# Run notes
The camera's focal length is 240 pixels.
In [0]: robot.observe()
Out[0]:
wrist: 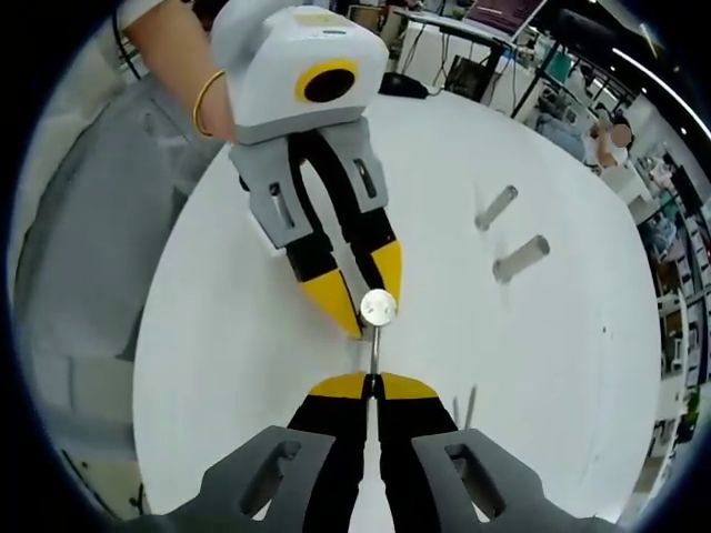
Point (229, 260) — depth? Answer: 7.2 inches
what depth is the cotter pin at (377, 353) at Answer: 4.9 inches
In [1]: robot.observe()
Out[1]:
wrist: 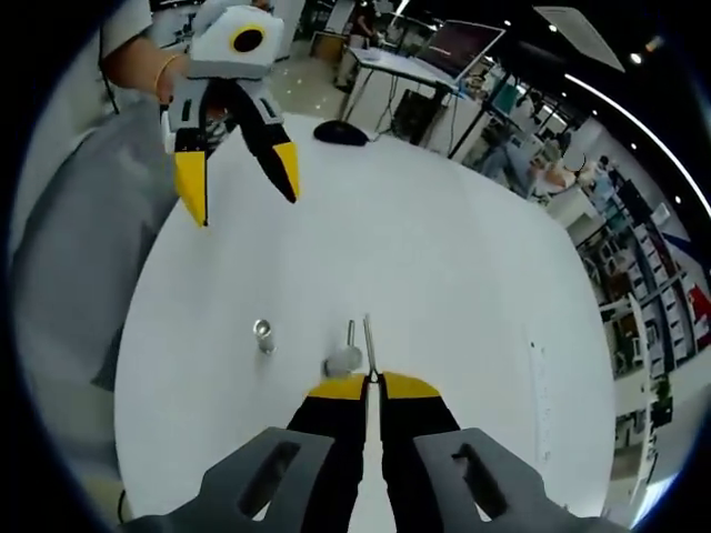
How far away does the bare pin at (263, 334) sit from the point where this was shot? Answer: 6.0 inches
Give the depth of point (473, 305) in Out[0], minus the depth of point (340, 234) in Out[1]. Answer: -4.1 inches
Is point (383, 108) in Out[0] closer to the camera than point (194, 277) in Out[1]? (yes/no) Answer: no
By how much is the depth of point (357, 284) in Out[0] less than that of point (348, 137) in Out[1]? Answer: 8.7 inches
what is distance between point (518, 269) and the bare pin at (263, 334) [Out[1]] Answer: 18.4 inches
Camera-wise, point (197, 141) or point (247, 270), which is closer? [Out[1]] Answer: point (197, 141)
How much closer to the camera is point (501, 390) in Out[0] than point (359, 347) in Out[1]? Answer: 2.6 inches
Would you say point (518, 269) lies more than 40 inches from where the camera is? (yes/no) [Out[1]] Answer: no
